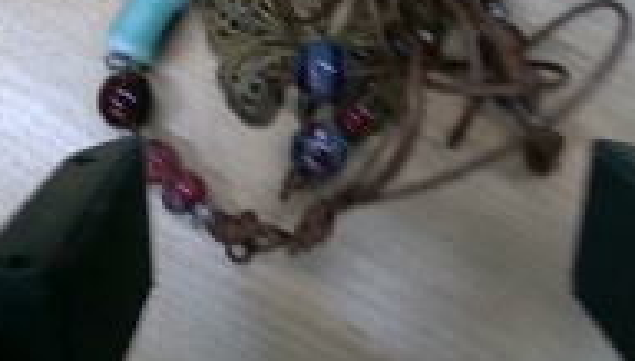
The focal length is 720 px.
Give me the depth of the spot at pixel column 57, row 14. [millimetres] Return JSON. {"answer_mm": 130}
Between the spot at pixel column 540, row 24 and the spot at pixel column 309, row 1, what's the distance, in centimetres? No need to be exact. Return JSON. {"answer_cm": 4}
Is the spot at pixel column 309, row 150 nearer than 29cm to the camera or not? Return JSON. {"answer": true}
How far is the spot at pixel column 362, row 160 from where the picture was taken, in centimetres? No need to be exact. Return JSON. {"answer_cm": 13}
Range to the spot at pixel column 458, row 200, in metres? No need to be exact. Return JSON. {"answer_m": 0.13}
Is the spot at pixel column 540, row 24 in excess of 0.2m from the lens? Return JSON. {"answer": false}
